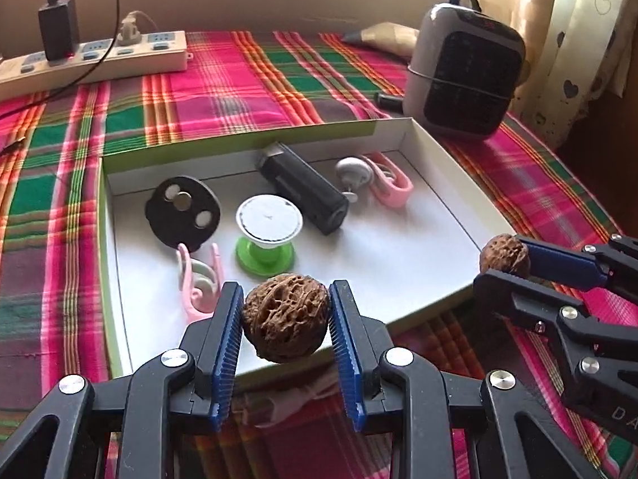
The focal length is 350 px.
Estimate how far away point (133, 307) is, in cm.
16.3
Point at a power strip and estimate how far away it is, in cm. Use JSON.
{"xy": [158, 53], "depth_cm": 33.2}
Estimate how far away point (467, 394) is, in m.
0.066
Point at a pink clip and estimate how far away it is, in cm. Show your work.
Position in the image: (391, 187)
Edges: (369, 164), (406, 202)
Size in pixels = sqrt((406 - 369)**2 + (202 - 164)**2) = 53 px
Physical size ~ 3.8 cm
Depth = focal length * physical size / size in pixels = 350 * 3.8 / 53 = 25.1 cm
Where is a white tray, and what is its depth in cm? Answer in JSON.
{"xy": [407, 263], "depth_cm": 20.9}
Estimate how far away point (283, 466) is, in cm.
12.1
